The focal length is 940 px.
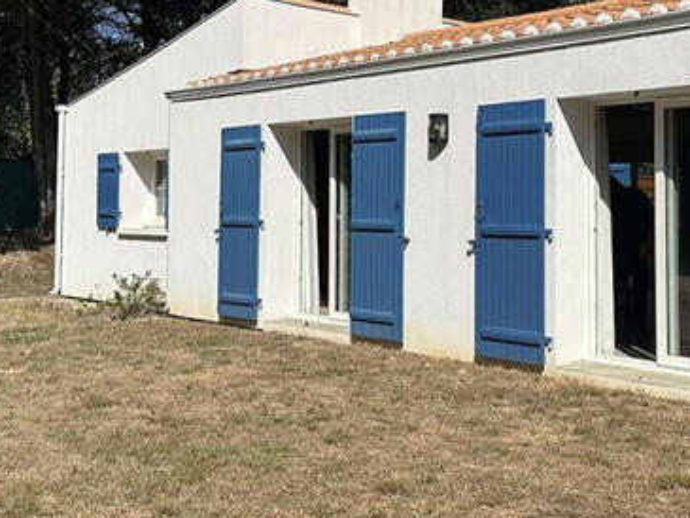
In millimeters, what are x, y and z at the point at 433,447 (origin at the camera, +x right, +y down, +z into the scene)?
(485, 998, 5158)

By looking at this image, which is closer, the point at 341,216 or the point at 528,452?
the point at 528,452

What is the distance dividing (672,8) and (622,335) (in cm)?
258

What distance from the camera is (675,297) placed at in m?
6.42

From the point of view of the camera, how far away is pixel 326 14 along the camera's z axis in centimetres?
1090

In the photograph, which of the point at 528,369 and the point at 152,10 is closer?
the point at 528,369

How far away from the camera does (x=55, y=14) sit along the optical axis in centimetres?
2045

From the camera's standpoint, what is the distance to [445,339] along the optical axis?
762 cm

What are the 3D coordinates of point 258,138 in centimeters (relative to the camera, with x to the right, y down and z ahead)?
(-85, -119, 942)

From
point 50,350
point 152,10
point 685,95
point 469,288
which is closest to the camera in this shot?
point 685,95

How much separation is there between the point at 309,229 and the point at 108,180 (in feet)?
13.0

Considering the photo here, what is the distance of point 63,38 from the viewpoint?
21.3 m

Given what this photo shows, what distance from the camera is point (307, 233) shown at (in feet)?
31.4

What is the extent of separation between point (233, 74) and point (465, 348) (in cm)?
445

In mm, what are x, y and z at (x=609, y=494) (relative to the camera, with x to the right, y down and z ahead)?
(1191, 1052, 4252)

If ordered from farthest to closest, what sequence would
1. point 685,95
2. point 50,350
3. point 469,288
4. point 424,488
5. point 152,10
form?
point 152,10 → point 50,350 → point 469,288 → point 685,95 → point 424,488

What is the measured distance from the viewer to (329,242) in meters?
9.44

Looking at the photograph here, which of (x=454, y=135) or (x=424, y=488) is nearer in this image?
(x=424, y=488)

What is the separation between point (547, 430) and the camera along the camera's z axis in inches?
211

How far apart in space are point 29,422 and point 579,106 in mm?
4179

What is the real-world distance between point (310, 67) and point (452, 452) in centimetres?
488

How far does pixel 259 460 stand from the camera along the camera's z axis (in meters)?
5.04

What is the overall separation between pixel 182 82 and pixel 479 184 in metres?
5.17
